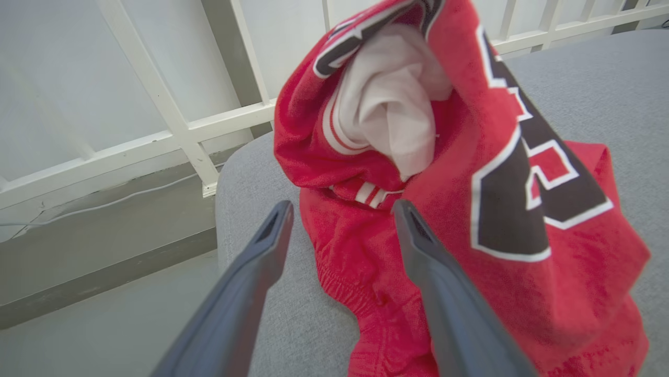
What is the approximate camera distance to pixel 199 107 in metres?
0.784

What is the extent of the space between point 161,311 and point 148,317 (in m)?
0.026

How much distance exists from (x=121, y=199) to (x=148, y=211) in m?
0.113

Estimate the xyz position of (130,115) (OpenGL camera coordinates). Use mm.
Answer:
(-593, 209, -723)

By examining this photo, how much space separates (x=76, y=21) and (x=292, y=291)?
32.90 inches

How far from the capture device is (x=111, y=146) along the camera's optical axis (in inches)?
21.26

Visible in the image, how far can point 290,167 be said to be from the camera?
165mm

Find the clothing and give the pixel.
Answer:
(470,184)

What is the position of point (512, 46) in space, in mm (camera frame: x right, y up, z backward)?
(550, 439, -778)

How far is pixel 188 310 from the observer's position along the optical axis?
1.697 feet

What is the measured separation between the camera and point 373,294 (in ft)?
0.526

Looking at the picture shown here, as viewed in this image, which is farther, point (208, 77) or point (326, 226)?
point (208, 77)

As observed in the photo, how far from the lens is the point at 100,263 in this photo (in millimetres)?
555

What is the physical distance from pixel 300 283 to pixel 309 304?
0.016 m

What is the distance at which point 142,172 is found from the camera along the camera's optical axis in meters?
0.745

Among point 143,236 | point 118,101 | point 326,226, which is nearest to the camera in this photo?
point 326,226

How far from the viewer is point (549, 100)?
287 mm

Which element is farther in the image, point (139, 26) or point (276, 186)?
point (139, 26)
